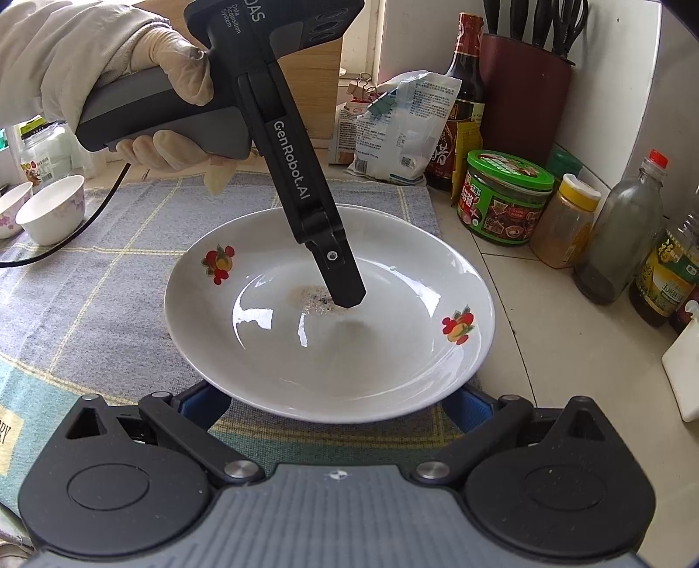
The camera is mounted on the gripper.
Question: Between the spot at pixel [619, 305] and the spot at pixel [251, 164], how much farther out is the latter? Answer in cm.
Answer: Roughly 15.9 centimeters

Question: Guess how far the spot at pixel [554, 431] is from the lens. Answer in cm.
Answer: Roughly 6.1 centimeters

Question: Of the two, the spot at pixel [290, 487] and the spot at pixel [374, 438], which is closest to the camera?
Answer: The spot at pixel [290, 487]

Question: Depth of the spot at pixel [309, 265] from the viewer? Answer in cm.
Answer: Roughly 18.4 centimeters

